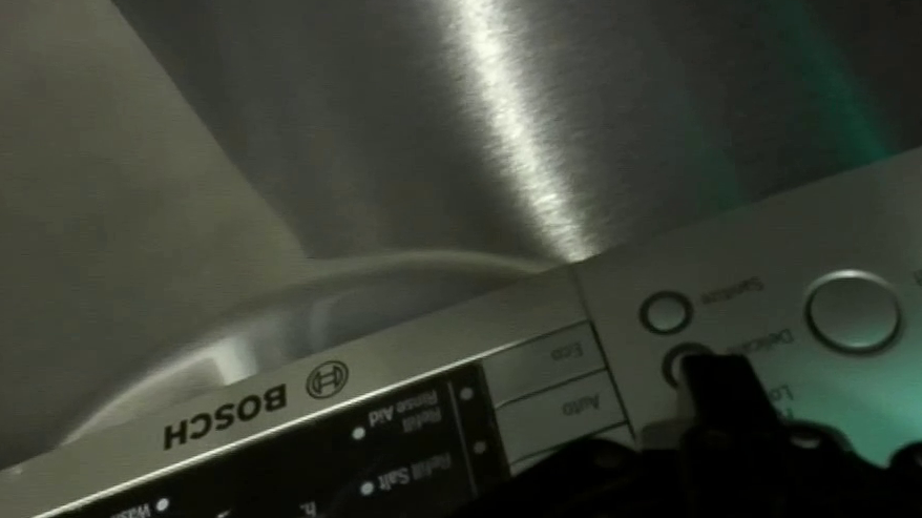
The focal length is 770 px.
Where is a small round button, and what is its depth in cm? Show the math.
Position in the image: (667, 310)
Edges: (640, 313), (692, 313)
Span in the image = 692 − 640 = 52 px
Actual span ≈ 1.3 cm
Depth = focal length × actual span ÷ span in the image = 770 × 1.3 ÷ 52 = 19.2 cm
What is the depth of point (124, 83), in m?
0.368
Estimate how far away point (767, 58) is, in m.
0.267
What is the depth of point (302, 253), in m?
0.261
